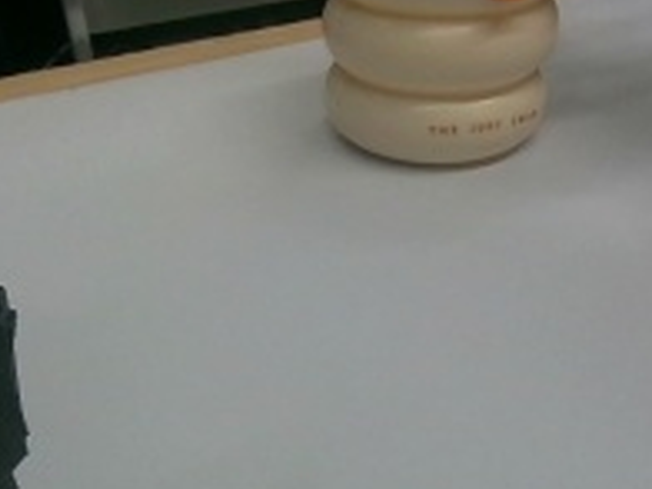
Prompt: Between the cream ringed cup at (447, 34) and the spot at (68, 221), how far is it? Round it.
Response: 17 cm

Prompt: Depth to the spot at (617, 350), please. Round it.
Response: 23 cm

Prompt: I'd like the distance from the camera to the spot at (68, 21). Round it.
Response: 164 cm

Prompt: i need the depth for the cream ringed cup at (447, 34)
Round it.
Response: 29 cm

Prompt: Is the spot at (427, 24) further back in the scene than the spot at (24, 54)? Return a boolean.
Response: false

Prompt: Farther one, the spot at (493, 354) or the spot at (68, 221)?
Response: the spot at (68, 221)

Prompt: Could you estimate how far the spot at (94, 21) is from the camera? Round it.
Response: 168 cm

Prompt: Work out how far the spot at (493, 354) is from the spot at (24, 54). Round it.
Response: 164 cm

